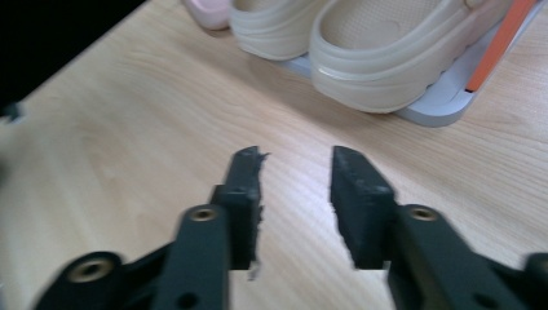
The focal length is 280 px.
How far does the camera sit from the surface at (x=194, y=145) in cm?
~25.8 cm
closer one? the surface at (x=241, y=258) / the surface at (x=362, y=89)
the surface at (x=241, y=258)
How much distance separates the camera from the surface at (x=327, y=87) in cm?
~19.6 cm
Identify the one closer to the camera: the surface at (x=449, y=30) or the surface at (x=301, y=70).
the surface at (x=449, y=30)
Give the 3D distance separating the surface at (x=194, y=145) and the surface at (x=241, y=258). (in cm)
~19.2 cm
How far from the camera would you say the surface at (x=92, y=145) is in cm?
~30.2 cm
